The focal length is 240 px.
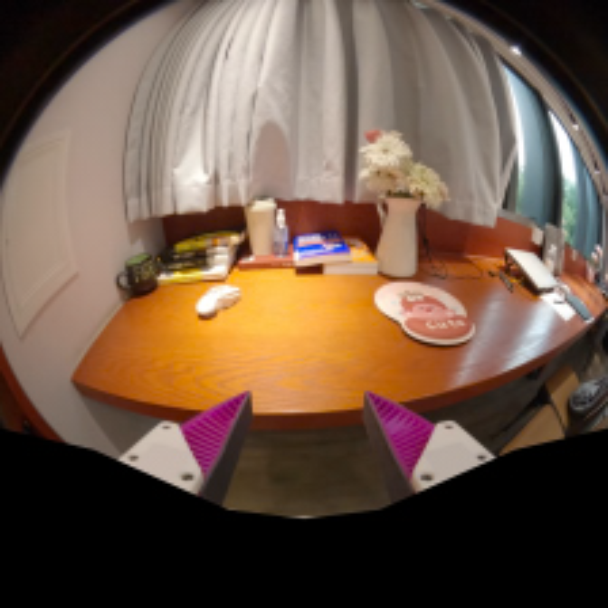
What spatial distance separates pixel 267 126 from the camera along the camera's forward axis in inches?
18.39

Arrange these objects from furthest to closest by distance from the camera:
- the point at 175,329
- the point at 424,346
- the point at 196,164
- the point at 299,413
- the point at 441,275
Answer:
the point at 441,275 > the point at 196,164 > the point at 175,329 > the point at 424,346 > the point at 299,413

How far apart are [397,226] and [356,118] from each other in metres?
0.323

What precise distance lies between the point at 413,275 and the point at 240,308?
0.431m

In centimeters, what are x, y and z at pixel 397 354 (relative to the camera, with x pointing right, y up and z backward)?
(14.0, -7.6, -33.2)

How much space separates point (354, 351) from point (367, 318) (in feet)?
0.298

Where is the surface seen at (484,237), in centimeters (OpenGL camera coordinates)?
(71.3, 26.1, -70.8)

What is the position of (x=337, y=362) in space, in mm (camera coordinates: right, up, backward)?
(47, -83, -324)

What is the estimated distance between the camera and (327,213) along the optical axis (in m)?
0.698

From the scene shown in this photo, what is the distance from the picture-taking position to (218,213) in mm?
711

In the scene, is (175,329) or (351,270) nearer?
(175,329)

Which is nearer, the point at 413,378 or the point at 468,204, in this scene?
the point at 413,378

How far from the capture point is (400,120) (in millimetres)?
499

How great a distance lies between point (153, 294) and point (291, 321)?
37.7 cm

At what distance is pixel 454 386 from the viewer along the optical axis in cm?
26.4

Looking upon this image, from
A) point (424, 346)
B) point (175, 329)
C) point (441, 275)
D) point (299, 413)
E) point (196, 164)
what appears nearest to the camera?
point (299, 413)

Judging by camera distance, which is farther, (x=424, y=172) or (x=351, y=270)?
(x=351, y=270)

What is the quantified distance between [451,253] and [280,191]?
0.630 metres

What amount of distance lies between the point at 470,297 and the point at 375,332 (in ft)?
1.001

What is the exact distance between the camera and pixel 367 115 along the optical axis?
1.508 feet

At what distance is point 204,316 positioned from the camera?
0.425 meters

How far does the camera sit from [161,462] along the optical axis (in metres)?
0.062

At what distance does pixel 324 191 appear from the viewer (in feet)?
1.849
